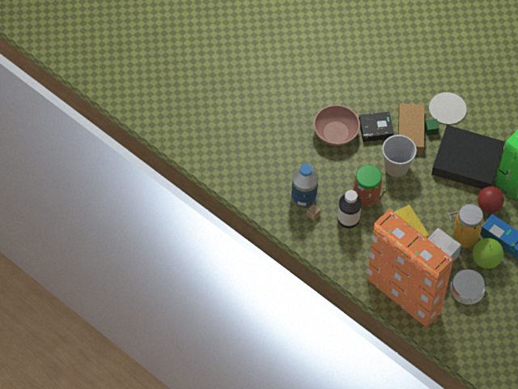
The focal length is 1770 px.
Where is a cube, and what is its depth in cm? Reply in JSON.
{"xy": [431, 126], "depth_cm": 457.8}
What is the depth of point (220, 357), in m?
4.658
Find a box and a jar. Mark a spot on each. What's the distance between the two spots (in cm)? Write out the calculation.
Box: pixel (409, 267), depth ≈ 416.8 cm
Jar: pixel (468, 225), depth ≈ 433.9 cm
Gap in the image plane ≈ 18.6 cm
Depth gap = 433.9 - 416.8 = 17.1 cm
Distance = √(gap in the image plane² + depth gap²) = √(18.6² + 17.1²) = 25.3 cm
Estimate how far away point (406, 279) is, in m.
4.222
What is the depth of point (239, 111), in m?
4.630
